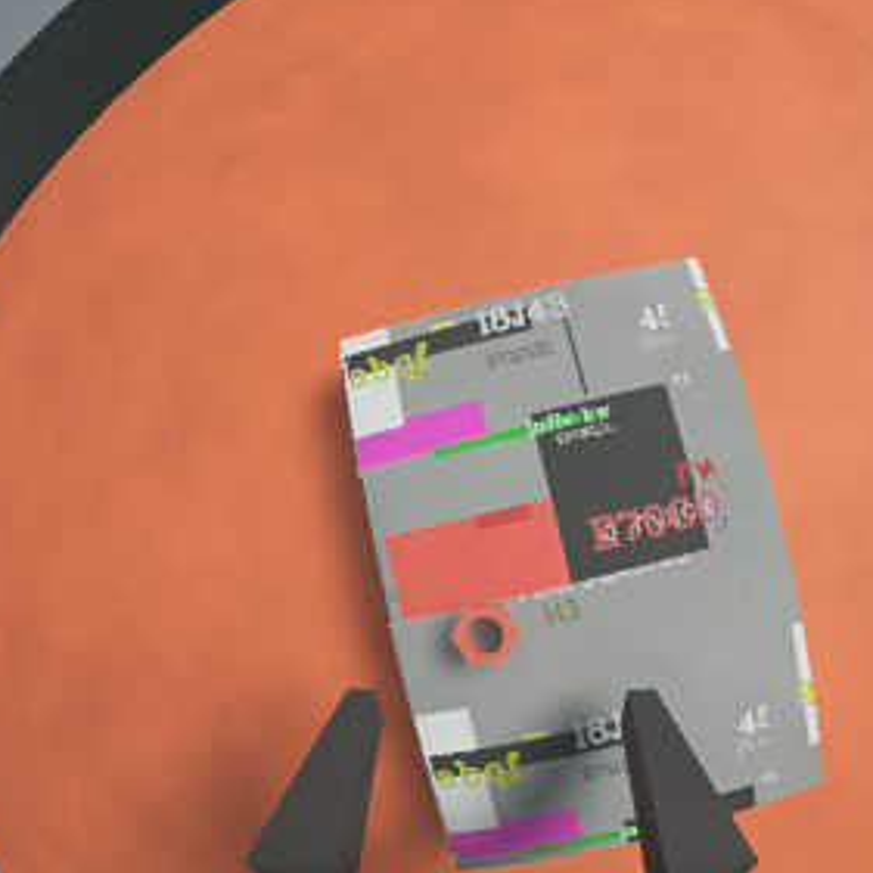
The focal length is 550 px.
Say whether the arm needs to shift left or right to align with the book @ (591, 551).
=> right
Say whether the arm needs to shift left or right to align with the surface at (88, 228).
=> left
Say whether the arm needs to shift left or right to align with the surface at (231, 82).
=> left
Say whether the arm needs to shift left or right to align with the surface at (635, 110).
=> right
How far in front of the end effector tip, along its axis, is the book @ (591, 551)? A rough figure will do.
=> 4 cm
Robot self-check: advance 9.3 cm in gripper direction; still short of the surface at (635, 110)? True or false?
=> true
